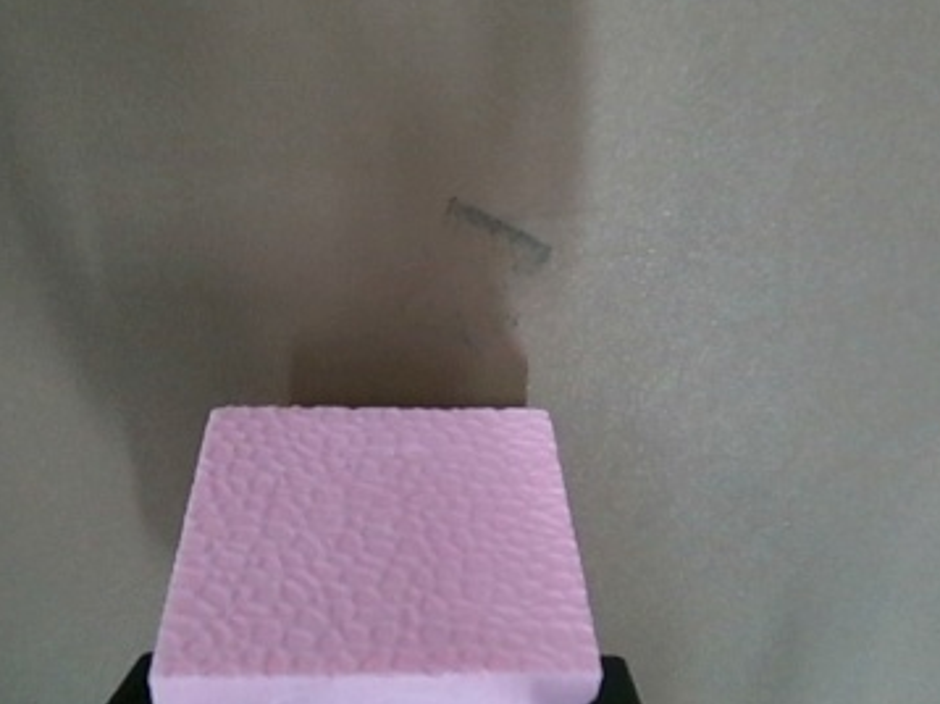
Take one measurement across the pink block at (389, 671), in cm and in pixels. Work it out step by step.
Actual size ≈ 5.9 cm
Endpoints: (153, 671), (597, 671)
Size in pixels = 597 − 153 = 444 px
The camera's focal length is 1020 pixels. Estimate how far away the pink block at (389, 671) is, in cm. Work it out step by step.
Depth = focal length × actual size ÷ size in pixels = 1020 × 5.9 ÷ 444 = 13.6 cm
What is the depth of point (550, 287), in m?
0.179
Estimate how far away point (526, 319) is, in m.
0.182
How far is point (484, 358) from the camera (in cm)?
18.6
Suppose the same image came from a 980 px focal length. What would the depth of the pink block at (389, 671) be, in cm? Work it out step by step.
Depth = focal length × actual size ÷ size in pixels = 980 × 5.9 ÷ 444 = 13.0 cm
